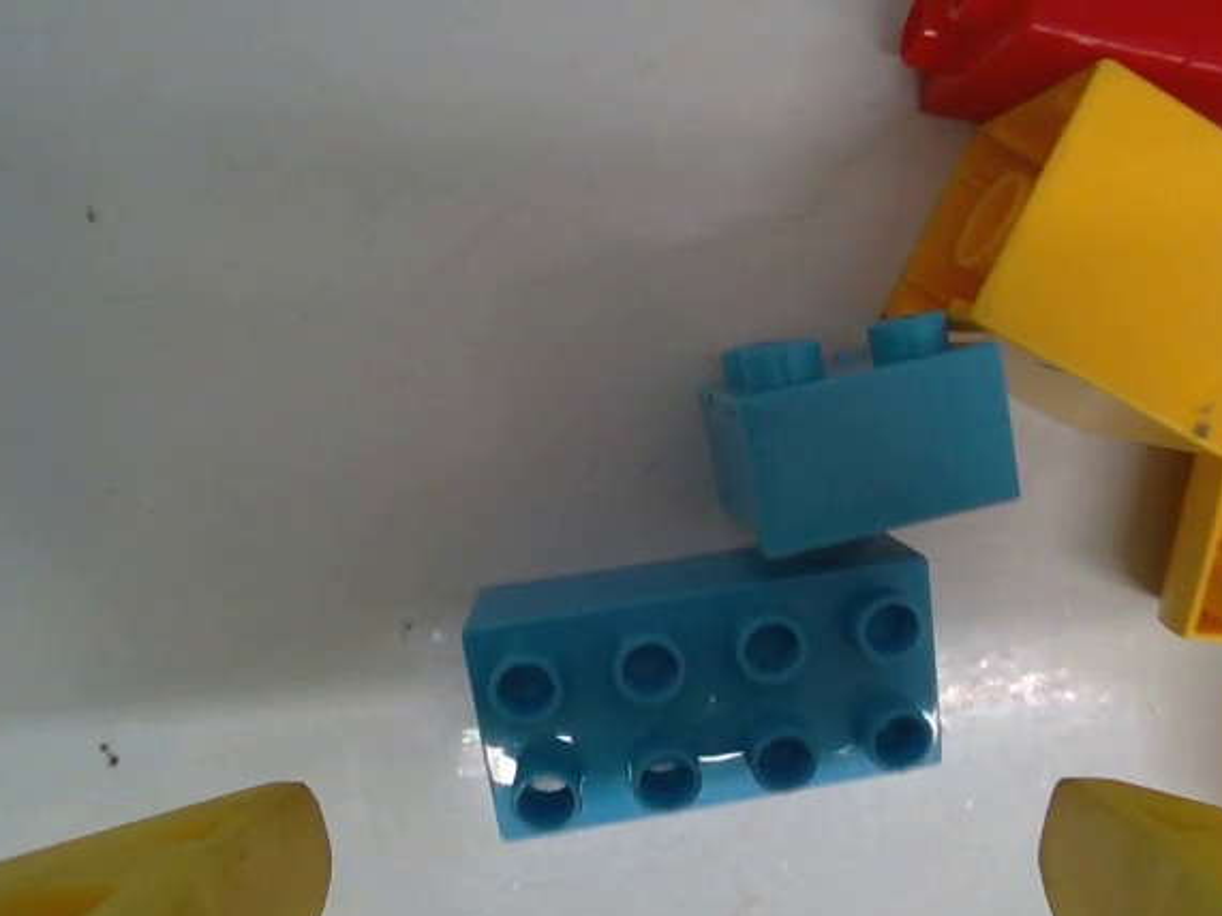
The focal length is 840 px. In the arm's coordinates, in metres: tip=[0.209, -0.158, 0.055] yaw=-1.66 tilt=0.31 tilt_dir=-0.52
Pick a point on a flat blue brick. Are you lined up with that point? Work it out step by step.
Flat blue brick: at (700, 681)
Where the gripper would land: (664, 755)
Offset right in the picture ≈ 0.005 m
Offset up in the picture ≈ 0.009 m
Picture right, in the arm's axes = (cos(yaw), sin(yaw)) = (cos(-1.66), sin(-1.66)) = (-0.089, -0.996)
Picture up, in the arm's axes = (-sin(yaw), cos(yaw)) = (0.996, -0.089)
Move = offset right · picture right + offset up · picture up = 0.005 · (-0.089, -0.996) + 0.009 · (0.996, -0.089) = (0.009, -0.006) m
Target = tip + move = (0.209, -0.158) + (0.009, -0.006) = (0.218, -0.164) m
Length of the move = √(0.009² + (-0.006)²) = 0.011 m
Lined up (within 0.02 m)? 0.011 < 0.02, so yes
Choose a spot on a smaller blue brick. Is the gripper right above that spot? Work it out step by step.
Smaller blue brick: at (861, 446)
Where the gripper would land: (664, 755)
Offset right in the picture ≈ 0.022 m
Offset up in the picture ≈ 0.041 m
Picture right, in the arm's axes = (cos(yaw), sin(yaw)) = (cos(-1.66), sin(-1.66)) = (-0.089, -0.996)
Picture up, in the arm's axes = (-sin(yaw), cos(yaw)) = (0.996, -0.089)
Move = offset right · picture right + offset up · picture up = 0.022 · (-0.089, -0.996) + 0.041 · (0.996, -0.089) = (0.039, -0.026) m
Target = tip + move = (0.209, -0.158) + (0.039, -0.026) = (0.248, -0.184) m
Length of the move = √(0.039² + (-0.026)²) = 0.047 m
Lined up (within 0.02 m)? 0.047 ≥ 0.02, so no
